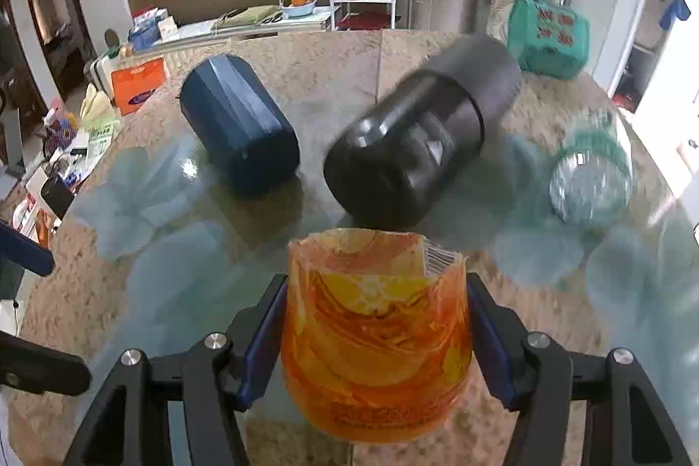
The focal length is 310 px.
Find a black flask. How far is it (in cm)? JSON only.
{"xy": [420, 142], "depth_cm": 17.0}
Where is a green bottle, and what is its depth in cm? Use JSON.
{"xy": [591, 170], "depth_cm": 17.2}
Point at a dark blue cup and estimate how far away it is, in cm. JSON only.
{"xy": [240, 124], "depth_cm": 19.6}
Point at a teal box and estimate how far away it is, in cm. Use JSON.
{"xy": [547, 35], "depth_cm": 30.4}
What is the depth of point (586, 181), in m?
0.178
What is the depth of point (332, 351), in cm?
7.5
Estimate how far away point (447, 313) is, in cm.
8.0
